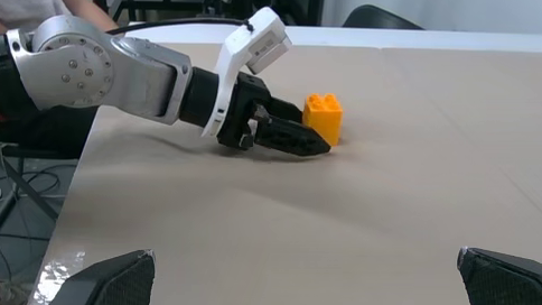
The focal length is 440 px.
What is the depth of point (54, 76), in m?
0.32
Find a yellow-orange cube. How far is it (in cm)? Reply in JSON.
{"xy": [321, 111], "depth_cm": 41.6}
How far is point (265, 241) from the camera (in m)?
0.32
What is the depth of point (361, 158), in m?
0.42
